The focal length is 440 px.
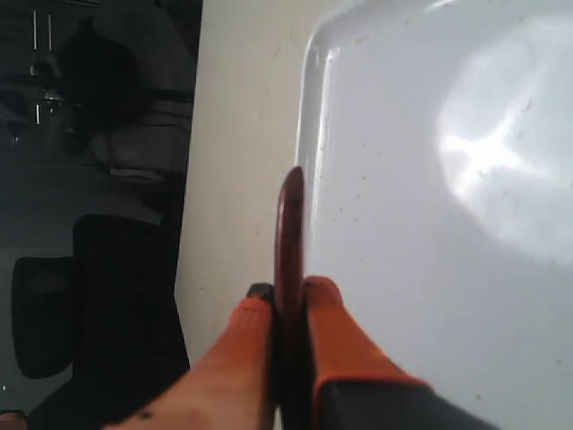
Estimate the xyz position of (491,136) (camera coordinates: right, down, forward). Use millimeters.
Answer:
(73, -21, 158)

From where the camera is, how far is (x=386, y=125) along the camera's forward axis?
21.7cm

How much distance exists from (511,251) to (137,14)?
154.7 cm

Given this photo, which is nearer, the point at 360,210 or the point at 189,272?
the point at 360,210

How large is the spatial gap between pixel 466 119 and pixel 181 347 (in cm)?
70.4

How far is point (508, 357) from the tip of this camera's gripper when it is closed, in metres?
0.08

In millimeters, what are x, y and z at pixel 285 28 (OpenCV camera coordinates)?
(0, -134, 354)

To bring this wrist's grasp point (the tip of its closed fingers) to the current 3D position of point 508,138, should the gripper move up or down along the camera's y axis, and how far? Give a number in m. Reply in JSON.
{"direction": "up", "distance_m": 0.053}

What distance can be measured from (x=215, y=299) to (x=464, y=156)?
0.42 m

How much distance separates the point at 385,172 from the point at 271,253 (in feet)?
0.56

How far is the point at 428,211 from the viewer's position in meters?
0.19

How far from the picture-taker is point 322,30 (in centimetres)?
26.8

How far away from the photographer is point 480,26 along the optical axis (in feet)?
0.54

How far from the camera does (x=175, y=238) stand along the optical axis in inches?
39.32

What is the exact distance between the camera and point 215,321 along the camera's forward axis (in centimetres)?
52.6

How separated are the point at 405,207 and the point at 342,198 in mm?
57

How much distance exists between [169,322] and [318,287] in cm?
77.3

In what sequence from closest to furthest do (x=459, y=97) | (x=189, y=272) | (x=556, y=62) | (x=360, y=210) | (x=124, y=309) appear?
(x=556, y=62), (x=459, y=97), (x=360, y=210), (x=189, y=272), (x=124, y=309)

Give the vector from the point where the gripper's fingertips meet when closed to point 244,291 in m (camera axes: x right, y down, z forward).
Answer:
(-0.040, 0.058, 0.304)

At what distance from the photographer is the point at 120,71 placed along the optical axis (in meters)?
1.45

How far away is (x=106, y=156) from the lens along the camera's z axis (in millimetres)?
1528

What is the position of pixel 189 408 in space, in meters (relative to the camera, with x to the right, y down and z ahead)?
(-0.014, 0.031, 0.065)

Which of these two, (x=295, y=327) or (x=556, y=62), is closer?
(x=295, y=327)

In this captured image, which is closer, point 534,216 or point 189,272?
point 534,216

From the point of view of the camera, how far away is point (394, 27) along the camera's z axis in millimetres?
212

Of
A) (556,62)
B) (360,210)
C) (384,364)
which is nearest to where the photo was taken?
(384,364)

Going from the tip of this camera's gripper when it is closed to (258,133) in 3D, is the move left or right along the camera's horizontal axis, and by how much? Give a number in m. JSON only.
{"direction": "left", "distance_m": 0.026}
